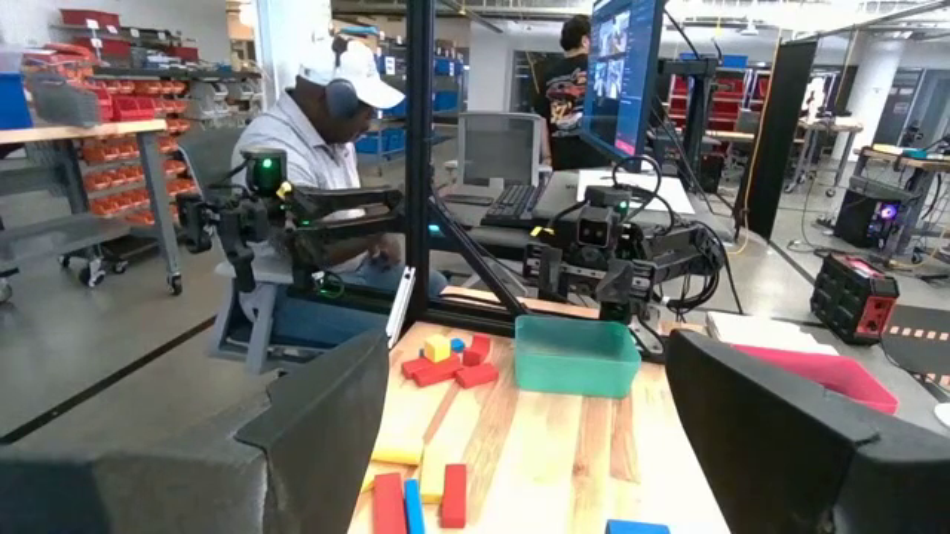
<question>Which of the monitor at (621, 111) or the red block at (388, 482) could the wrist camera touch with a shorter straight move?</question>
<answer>The red block</answer>
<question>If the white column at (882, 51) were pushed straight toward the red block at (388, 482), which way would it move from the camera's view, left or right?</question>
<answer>Left</answer>
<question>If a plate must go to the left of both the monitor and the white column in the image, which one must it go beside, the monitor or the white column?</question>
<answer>The monitor</answer>
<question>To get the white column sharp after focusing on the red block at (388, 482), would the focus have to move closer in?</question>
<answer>No</answer>
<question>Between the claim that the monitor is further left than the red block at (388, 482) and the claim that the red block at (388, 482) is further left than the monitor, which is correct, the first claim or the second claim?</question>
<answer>The second claim</answer>
